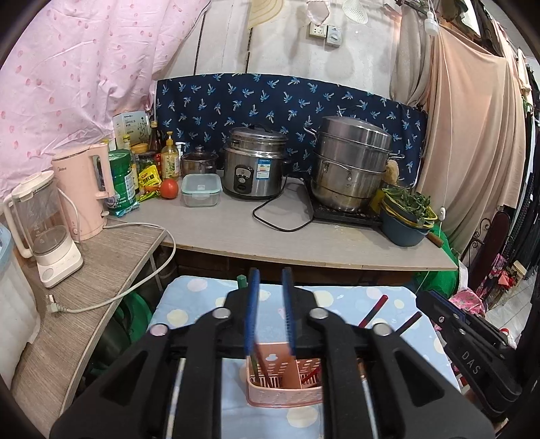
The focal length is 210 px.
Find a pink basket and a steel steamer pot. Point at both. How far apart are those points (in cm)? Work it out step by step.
Pink basket: pixel (287, 371), depth ≈ 25.2 cm
Steel steamer pot: pixel (253, 150), depth ≈ 71.1 cm
Difference in the image plane ≈ 48.4 cm
Depth difference = 71.1 − 25.2 = 45.9 cm
Distance = √(difference in the image plane² + depth difference²) = √(48.4² + 45.9²) = 66.7 cm
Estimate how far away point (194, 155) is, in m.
0.89
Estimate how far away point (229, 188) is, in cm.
78.4
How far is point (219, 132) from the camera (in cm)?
96.5
